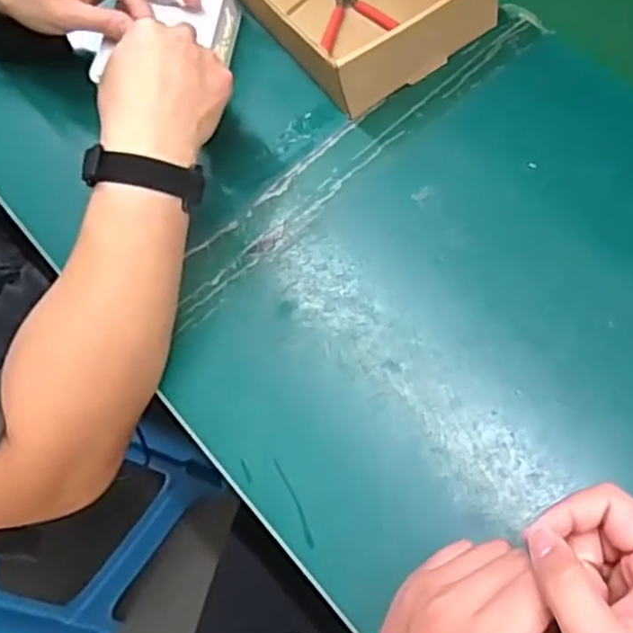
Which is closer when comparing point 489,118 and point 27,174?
point 489,118

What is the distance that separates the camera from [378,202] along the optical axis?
0.546 m

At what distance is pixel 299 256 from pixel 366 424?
0.142 metres

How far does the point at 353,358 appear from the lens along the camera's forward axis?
1.653ft

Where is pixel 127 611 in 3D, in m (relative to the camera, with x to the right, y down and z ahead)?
(-0.258, 0.426, 1.172)

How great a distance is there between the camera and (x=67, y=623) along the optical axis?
107.6 cm

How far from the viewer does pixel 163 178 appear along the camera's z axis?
1.596 feet

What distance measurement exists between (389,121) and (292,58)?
11.6 cm

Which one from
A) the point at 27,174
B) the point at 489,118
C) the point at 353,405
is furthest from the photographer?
the point at 27,174

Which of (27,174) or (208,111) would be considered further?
(27,174)

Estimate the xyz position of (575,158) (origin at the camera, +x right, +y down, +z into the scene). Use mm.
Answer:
(211, -129, 515)

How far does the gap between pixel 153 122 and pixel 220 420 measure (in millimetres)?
207

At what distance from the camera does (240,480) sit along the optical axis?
1.620 feet

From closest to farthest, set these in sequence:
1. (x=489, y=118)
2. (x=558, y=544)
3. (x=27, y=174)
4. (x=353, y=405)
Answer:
1. (x=558, y=544)
2. (x=353, y=405)
3. (x=489, y=118)
4. (x=27, y=174)

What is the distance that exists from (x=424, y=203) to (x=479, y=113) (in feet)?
0.323

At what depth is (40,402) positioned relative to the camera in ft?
1.568

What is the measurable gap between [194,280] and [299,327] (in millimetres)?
95

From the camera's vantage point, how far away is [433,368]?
492 mm

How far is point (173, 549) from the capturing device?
117.5 cm

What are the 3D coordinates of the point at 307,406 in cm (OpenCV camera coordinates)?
(0.0, 5.9, 49.8)

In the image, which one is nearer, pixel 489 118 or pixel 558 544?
pixel 558 544

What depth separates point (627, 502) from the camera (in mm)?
352

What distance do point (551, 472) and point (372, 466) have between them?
0.120 metres
